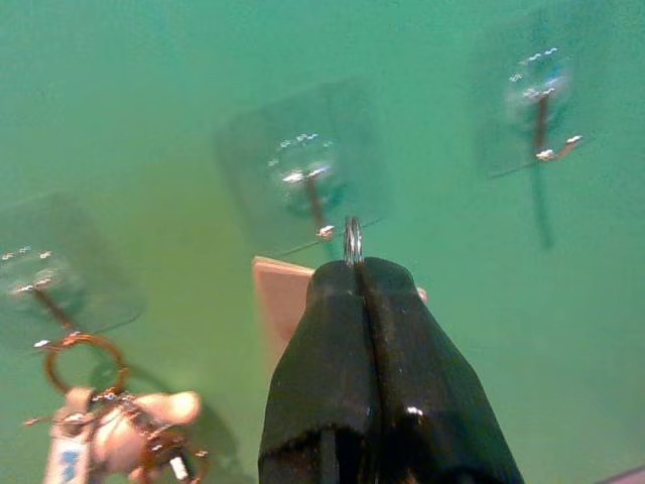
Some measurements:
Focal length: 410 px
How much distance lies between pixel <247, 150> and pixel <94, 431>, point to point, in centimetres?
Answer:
~13cm
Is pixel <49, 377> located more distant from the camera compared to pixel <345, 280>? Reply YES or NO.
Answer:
YES
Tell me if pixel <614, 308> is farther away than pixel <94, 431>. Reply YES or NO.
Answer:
YES
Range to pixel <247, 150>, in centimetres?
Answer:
~14cm
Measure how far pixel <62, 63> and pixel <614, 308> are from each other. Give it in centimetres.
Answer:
~26cm
